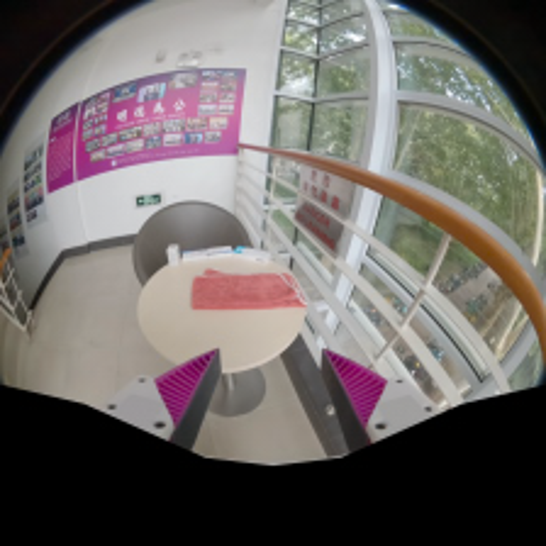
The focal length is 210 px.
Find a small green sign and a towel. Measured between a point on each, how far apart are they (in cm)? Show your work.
Small green sign: at (140, 201), depth ≈ 215.5 cm
Towel: at (213, 288), depth ≈ 69.8 cm
Difference across the image ≈ 172.1 cm
Depth difference = 215.5 - 69.8 = 145.7 cm
Total distance = √(difference across the image² + depth difference²) = √(172.1² + 145.7²) = 225.5 cm
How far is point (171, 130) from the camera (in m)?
1.797
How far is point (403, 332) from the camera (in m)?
0.504
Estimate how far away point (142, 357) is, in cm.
119.4
